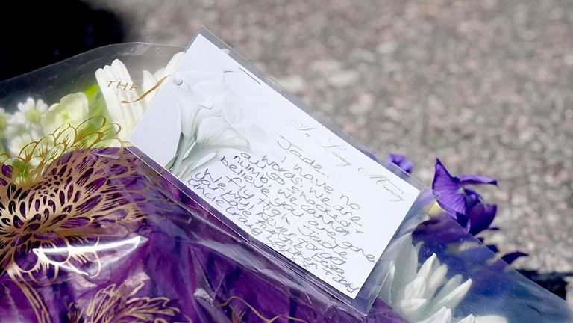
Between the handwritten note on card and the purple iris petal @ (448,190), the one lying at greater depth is the purple iris petal.
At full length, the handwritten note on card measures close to 8.9 centimetres.
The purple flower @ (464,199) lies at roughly 39.3 centimetres from the camera.
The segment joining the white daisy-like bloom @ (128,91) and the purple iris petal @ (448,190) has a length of 15.1 centimetres.
